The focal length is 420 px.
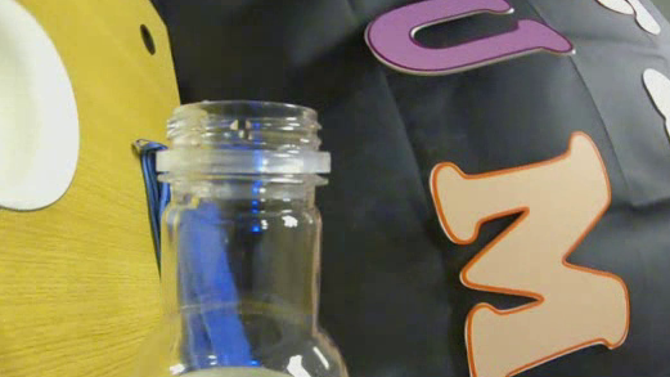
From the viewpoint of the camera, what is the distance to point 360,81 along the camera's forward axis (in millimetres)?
644

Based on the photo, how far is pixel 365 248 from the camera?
57.0cm

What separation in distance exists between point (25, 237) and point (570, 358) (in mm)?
716

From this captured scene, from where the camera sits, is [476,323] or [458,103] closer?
[476,323]

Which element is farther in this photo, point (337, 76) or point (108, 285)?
point (337, 76)

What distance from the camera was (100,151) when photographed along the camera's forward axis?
310mm

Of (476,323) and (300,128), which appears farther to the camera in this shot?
(476,323)

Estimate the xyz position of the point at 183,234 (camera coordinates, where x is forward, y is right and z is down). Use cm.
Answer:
(8.4, -3.3, 1.1)

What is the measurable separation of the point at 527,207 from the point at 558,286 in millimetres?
145

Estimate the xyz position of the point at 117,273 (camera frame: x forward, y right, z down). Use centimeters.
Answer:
(26.8, -16.0, 6.9)

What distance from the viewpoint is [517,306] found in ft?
1.813

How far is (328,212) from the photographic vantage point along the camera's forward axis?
584mm

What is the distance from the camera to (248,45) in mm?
666

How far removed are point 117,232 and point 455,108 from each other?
0.530 m

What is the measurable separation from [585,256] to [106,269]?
0.664 m

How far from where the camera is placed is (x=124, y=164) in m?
0.353

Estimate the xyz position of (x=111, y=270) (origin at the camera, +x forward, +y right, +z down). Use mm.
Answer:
(260, -161, 65)

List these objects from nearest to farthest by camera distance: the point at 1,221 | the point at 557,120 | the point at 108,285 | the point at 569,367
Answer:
the point at 1,221
the point at 108,285
the point at 569,367
the point at 557,120

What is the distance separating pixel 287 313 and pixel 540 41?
73.1 cm

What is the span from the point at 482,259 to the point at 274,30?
0.537m

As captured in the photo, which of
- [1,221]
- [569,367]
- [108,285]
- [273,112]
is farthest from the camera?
[569,367]

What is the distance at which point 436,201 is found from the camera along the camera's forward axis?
23.18 inches

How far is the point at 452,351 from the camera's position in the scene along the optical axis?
0.533 m
